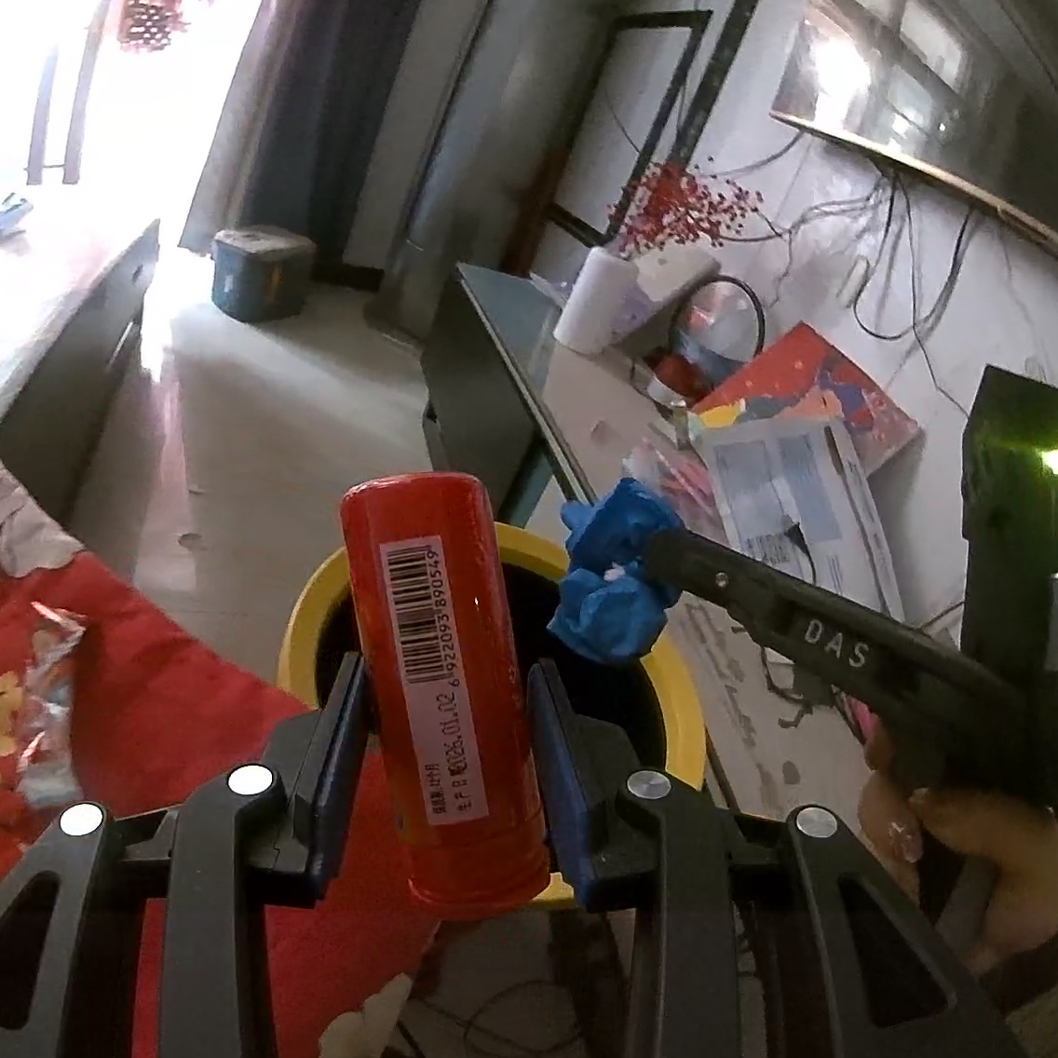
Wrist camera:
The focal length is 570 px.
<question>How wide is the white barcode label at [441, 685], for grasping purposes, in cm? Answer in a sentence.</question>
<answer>Measured across, the white barcode label at [441, 685] comes to 1.2 centimeters.</answer>
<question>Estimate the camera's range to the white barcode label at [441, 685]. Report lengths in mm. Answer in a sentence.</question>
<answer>Seen from the camera, the white barcode label at [441, 685] lies at a depth of 106 millimeters.</answer>
